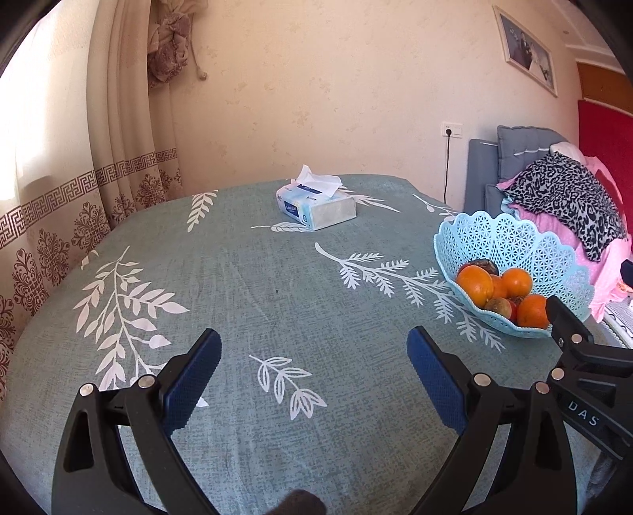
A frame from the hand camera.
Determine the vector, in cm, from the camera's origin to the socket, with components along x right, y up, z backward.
(87.6, 82.5, -114.9)
